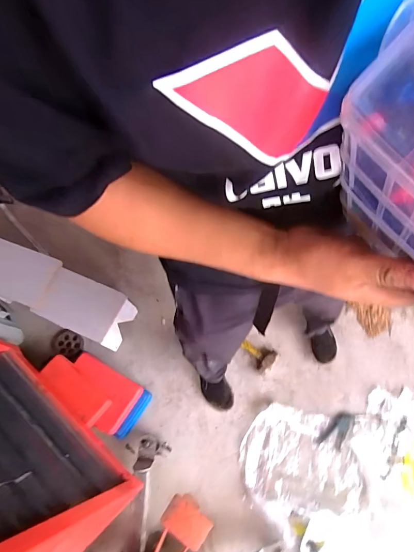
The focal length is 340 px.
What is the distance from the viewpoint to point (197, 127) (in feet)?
0.757

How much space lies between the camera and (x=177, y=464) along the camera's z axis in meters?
1.192

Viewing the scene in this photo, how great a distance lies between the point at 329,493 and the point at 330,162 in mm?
1187

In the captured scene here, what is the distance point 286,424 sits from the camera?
1.176 meters

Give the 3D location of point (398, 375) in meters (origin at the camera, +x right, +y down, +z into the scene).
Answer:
(0.731, 0.377, 1.189)

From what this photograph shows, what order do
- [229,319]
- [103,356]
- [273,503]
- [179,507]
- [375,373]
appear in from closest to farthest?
[229,319] → [179,507] → [273,503] → [375,373] → [103,356]

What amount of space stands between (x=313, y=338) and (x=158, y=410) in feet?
2.157

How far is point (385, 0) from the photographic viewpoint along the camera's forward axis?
20.2cm

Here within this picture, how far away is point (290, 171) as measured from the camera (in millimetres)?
299

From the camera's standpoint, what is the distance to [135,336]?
55.68 inches

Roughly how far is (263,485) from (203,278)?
0.946 m

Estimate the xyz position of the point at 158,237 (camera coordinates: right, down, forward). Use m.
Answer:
(-0.044, -0.034, 0.334)

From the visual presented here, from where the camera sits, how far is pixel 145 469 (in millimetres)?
1087

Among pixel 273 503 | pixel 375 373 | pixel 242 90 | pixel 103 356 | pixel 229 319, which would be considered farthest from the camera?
pixel 103 356

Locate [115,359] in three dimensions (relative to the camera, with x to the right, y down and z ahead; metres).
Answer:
(-0.365, 0.343, 1.387)

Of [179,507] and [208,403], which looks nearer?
[179,507]

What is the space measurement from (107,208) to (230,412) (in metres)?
1.083

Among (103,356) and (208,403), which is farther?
(103,356)

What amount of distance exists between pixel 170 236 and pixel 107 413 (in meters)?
1.044

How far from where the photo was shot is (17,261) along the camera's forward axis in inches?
52.78

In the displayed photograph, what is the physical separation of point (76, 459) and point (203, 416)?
0.485 metres

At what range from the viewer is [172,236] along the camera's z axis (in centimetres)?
33.3

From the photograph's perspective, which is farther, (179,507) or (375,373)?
(375,373)
